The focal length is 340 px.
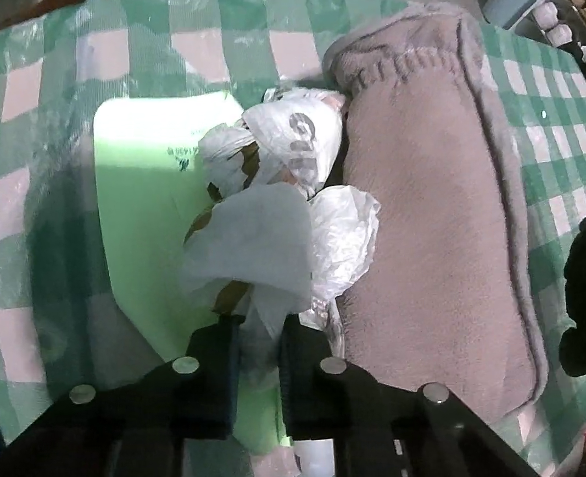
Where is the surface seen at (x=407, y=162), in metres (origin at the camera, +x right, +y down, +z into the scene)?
(0.043, -0.028, 0.119)

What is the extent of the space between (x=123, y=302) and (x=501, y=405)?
0.565ft

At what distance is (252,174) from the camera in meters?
0.118

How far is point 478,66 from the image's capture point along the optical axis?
0.132 m

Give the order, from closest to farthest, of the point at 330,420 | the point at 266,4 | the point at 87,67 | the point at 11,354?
the point at 330,420, the point at 11,354, the point at 87,67, the point at 266,4

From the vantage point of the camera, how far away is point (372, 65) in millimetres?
129

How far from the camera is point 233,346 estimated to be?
0.092 m

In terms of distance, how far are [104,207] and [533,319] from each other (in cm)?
19.8

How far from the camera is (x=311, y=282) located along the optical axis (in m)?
0.104

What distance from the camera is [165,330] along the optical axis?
12.5 cm

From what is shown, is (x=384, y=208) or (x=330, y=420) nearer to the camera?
(x=330, y=420)

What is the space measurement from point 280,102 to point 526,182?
0.769 ft

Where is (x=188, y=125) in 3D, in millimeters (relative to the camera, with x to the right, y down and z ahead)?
(-49, -53, 146)

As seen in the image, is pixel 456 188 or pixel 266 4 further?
pixel 266 4

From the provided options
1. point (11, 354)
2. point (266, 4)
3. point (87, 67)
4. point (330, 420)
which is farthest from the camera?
point (266, 4)

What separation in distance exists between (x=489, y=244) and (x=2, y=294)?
0.216m

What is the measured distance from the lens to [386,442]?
5.6 cm

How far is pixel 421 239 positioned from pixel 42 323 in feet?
0.517

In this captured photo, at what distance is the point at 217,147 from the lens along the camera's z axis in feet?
0.400

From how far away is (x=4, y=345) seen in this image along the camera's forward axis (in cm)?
10.8

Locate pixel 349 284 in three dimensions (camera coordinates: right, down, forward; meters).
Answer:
(0.020, 0.016, 0.118)

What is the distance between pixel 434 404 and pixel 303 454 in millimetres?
87

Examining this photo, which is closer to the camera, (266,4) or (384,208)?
(384,208)
